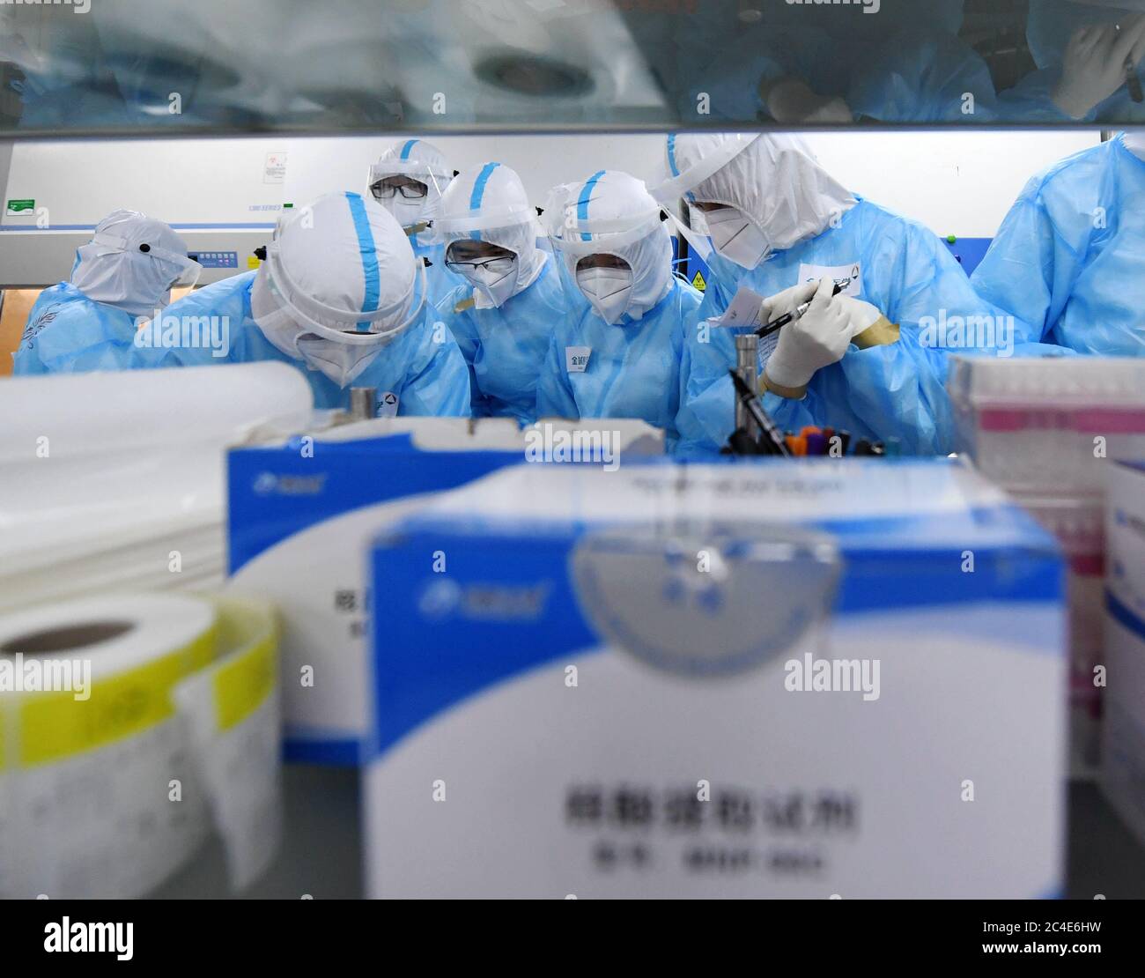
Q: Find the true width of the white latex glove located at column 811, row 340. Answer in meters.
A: 0.12 m
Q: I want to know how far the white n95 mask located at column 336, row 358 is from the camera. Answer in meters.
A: 1.84 m
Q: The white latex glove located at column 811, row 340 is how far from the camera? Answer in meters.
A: 1.59 m
